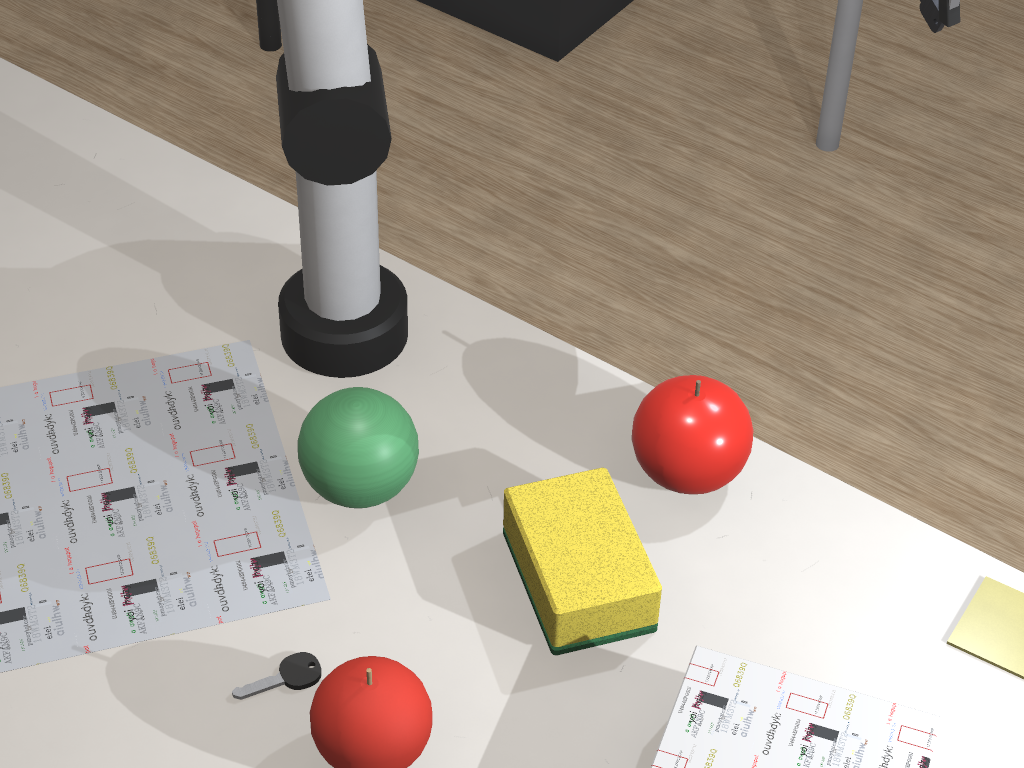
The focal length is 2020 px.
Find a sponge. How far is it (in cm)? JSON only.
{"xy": [581, 561], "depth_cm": 105.0}
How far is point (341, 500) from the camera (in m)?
1.093
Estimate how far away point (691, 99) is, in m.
2.492
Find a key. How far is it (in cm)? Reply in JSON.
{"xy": [287, 676], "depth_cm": 103.4}
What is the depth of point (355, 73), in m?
1.066
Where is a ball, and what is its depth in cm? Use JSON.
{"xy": [358, 447], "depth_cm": 107.6}
